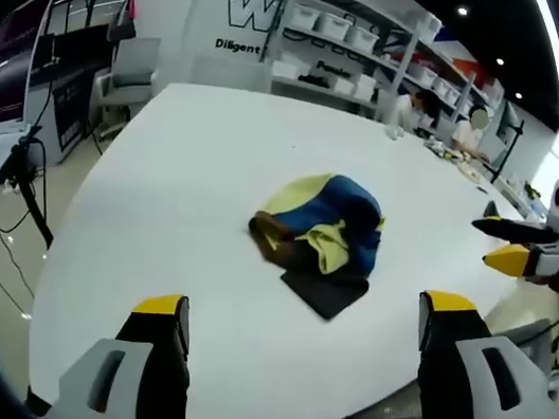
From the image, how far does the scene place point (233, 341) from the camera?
20.9cm

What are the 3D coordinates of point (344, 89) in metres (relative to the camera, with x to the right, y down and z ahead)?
(0.717, -1.364, 2.210)

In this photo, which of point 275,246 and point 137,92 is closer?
point 275,246

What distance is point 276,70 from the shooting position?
1.860 meters

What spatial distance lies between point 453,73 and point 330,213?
3.850 m

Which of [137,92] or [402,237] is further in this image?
[137,92]

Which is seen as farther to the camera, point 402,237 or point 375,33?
point 375,33

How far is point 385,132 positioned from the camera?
1.092 m

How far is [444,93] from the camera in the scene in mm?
2345

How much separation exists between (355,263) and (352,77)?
8.858ft

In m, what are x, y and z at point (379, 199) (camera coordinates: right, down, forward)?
(0.242, -0.023, 0.506)

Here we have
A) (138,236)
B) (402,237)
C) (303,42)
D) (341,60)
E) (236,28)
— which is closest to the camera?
(138,236)

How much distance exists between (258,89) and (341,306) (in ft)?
3.758

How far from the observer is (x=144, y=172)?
36.9 centimetres

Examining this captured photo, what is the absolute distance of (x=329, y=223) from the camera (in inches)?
13.24

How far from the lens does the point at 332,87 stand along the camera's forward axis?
2.214 metres

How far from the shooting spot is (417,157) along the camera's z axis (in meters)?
0.933

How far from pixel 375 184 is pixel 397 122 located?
4.587ft

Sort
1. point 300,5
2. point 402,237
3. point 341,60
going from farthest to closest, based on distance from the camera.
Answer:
point 341,60
point 300,5
point 402,237

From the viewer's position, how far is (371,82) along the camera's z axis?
7.019ft

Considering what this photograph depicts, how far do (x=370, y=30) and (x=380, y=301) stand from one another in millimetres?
3299

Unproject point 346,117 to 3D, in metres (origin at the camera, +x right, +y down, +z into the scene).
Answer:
(0.345, -0.478, 1.066)

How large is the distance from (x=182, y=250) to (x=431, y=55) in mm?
3583
